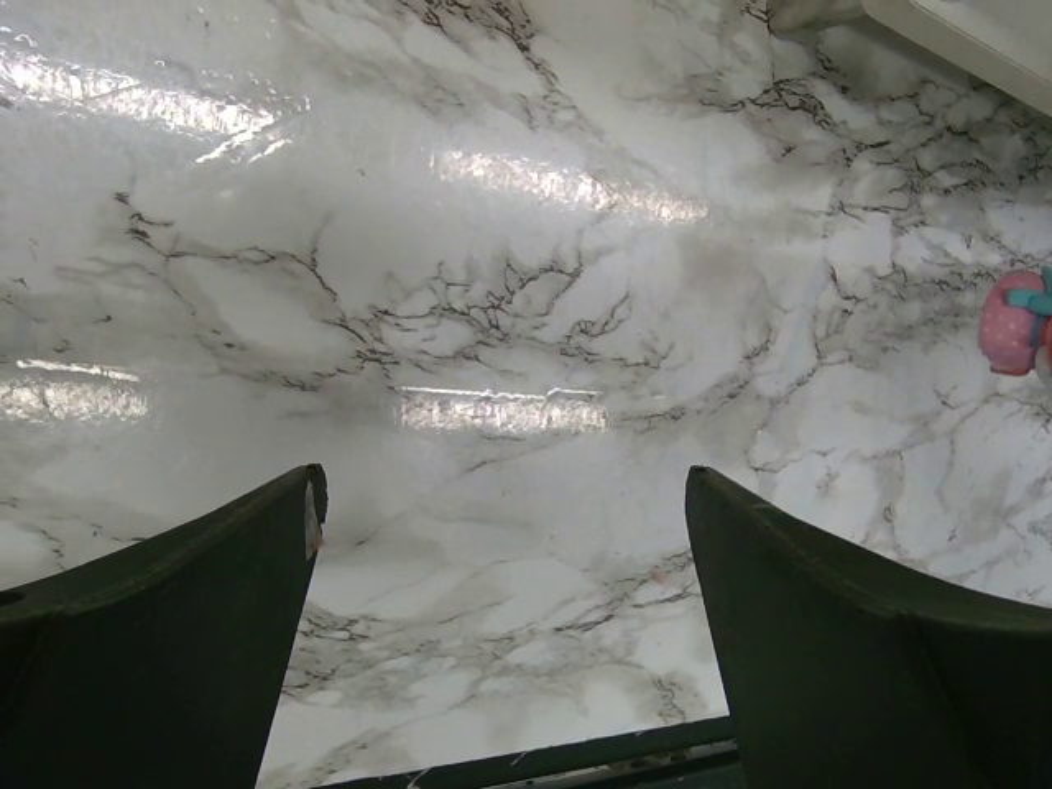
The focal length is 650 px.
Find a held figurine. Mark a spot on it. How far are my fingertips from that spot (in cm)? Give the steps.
Where the fingertips would meet: pixel (502, 483), depth ≈ 14.9 cm
Held figurine: pixel (1016, 321), depth ≈ 21.5 cm
Ahead = object depth − fingertip depth = 21.5 − 14.9 = 6.6 cm
Right of the fingertips ≈ 17.1 cm
Down from the fingertips ≈ -4.6 cm
Straight-line distance = √(ahead² + right² + down²) = √(6.6² + 17.1² + (-4.6)²) = 18.9 cm
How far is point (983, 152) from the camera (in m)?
0.309
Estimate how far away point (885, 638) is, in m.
0.066
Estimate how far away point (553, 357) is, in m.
0.248
